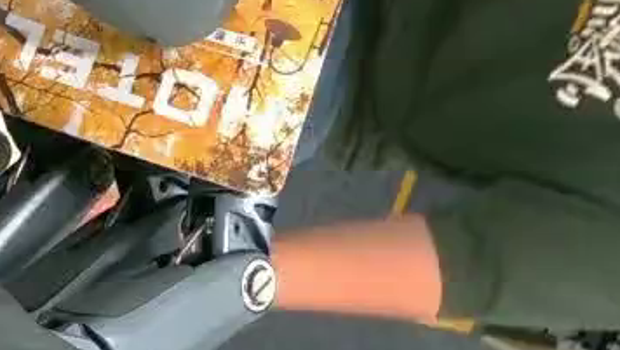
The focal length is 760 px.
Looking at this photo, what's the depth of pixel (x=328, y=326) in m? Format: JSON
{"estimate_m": 1.838}
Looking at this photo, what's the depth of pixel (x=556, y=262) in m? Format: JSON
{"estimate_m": 0.595}
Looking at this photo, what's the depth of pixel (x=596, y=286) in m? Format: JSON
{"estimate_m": 0.600}
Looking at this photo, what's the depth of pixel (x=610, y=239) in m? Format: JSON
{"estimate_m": 0.603}
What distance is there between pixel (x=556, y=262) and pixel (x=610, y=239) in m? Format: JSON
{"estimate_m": 0.046}
